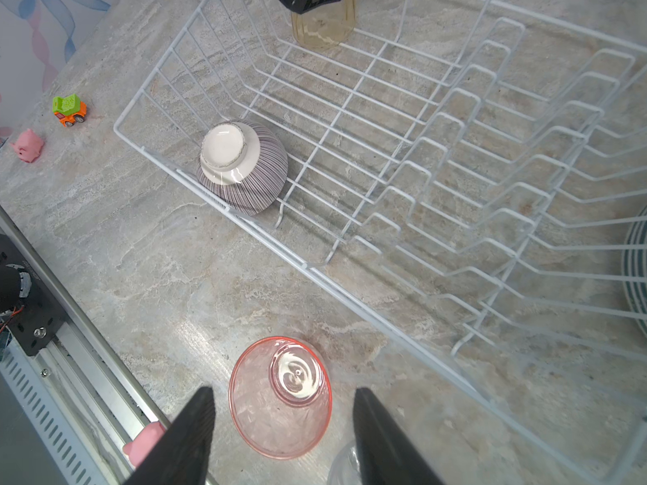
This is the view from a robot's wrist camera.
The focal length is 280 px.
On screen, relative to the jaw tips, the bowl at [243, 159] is higher.
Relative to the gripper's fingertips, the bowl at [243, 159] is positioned 3.8 cm left, 3.4 cm up and 23.1 cm forward.
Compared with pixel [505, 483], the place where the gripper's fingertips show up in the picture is higher.
